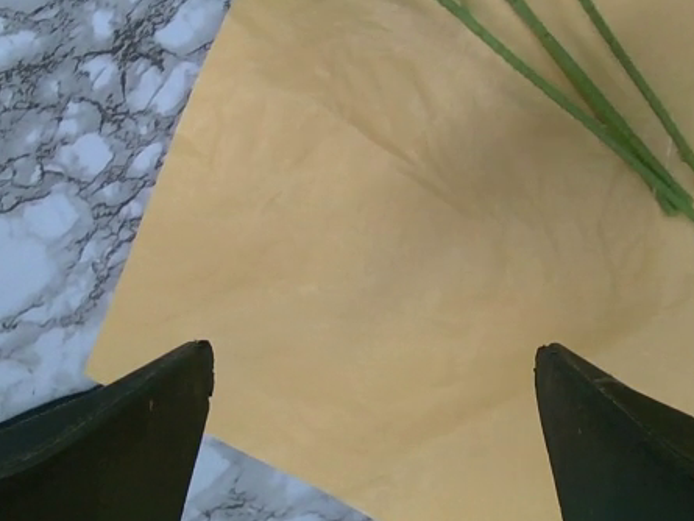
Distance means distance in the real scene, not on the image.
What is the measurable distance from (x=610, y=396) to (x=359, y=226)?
246 mm

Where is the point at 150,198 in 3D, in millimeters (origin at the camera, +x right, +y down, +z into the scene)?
(-109, -34, 353)

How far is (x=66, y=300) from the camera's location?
37.2cm

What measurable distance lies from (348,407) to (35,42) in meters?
0.27

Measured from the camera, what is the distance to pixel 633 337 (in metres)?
0.33

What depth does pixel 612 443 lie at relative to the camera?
95 millimetres

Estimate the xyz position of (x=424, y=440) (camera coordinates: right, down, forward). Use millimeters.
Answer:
(47, 108, 362)

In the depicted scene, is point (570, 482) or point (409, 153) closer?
point (570, 482)

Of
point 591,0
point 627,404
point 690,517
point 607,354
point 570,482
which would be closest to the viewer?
point 690,517

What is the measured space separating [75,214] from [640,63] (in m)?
0.32

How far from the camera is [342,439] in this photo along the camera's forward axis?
0.37 meters

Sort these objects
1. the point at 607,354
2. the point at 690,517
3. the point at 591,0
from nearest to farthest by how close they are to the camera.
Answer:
the point at 690,517, the point at 591,0, the point at 607,354

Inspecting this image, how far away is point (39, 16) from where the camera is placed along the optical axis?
34.0 centimetres

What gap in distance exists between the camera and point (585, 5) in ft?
0.98

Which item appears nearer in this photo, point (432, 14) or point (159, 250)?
point (432, 14)

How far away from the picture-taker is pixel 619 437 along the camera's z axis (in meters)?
0.09

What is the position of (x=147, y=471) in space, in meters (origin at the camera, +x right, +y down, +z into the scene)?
(-0.036, 0.039, 0.114)

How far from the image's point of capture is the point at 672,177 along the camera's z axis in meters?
0.31

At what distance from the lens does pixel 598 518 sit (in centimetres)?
10.1

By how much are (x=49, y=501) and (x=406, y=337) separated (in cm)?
27.7

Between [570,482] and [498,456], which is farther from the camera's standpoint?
[498,456]

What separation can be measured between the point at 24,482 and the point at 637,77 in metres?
0.32

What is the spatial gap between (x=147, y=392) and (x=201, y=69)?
0.26 metres
